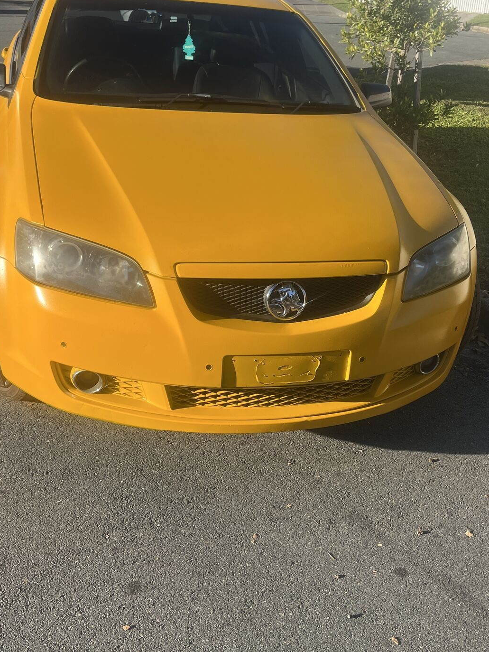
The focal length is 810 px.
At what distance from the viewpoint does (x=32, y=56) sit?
3950mm

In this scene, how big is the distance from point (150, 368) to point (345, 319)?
2.30 feet

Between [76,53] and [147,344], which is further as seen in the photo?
[76,53]

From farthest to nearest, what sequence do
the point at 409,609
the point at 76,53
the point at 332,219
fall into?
the point at 76,53 > the point at 332,219 > the point at 409,609

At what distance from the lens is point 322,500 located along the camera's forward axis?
9.80 feet

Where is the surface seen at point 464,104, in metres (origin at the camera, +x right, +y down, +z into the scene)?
(2.82, -2.85, 10.29)

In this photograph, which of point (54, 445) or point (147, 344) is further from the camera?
point (54, 445)

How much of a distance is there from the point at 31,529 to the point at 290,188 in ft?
5.12

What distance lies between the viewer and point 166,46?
428 centimetres

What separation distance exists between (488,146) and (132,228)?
6.16m

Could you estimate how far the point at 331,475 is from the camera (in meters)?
3.14

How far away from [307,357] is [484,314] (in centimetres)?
198

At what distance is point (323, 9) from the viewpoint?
2912 cm

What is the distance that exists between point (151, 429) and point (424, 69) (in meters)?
12.2

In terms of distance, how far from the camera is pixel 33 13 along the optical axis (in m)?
4.71

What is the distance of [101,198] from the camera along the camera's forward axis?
292 cm

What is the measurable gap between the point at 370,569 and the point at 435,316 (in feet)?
3.13

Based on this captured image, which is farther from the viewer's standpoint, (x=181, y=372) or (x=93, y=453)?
(x=93, y=453)

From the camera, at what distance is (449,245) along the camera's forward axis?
10.3ft

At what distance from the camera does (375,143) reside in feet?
12.0

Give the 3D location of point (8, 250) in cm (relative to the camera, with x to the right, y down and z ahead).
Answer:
(-84, -27, 286)

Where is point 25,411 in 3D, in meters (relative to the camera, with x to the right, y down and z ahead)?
(-0.92, 0.36, 3.43)

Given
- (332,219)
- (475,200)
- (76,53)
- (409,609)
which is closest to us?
(409,609)
